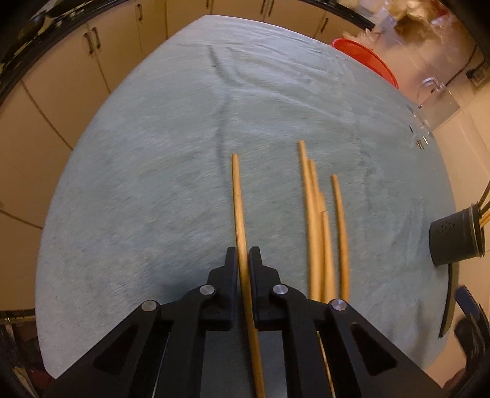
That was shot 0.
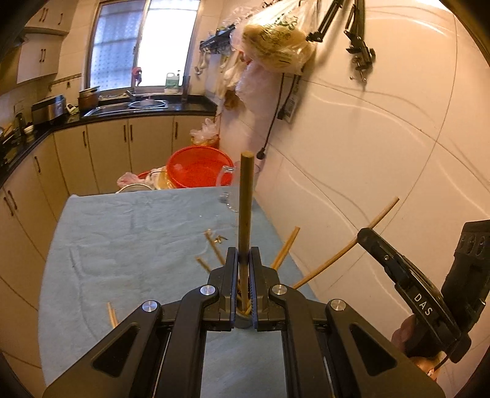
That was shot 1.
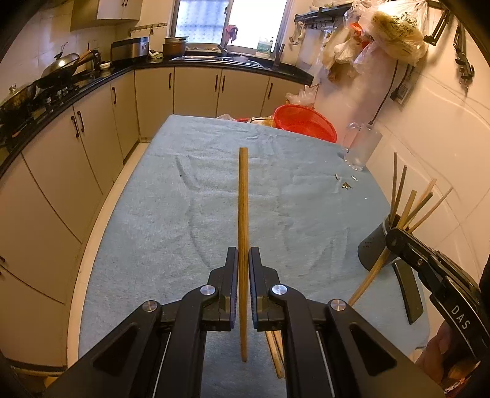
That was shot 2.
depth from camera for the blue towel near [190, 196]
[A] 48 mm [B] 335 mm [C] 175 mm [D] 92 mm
[B] 335 mm
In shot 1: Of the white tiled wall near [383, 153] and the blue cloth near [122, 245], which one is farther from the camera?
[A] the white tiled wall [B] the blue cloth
[B] the blue cloth
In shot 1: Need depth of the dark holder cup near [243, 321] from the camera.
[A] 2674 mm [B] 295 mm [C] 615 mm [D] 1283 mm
[B] 295 mm
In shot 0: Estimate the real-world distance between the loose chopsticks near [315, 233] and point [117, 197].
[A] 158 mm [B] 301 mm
[A] 158 mm
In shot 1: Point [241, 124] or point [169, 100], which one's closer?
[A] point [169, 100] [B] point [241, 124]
[B] point [241, 124]
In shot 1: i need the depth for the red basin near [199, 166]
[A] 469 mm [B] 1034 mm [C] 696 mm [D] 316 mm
[B] 1034 mm
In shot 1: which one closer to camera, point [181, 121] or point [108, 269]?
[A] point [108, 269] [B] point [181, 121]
[A] point [108, 269]
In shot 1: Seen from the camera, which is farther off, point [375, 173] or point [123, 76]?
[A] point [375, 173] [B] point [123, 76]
[B] point [123, 76]
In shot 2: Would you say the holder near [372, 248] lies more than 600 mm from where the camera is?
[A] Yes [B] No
[B] No
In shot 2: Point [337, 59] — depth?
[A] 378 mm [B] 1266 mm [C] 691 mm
[C] 691 mm
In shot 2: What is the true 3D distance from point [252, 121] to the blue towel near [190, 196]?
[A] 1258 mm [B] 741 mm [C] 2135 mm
[B] 741 mm
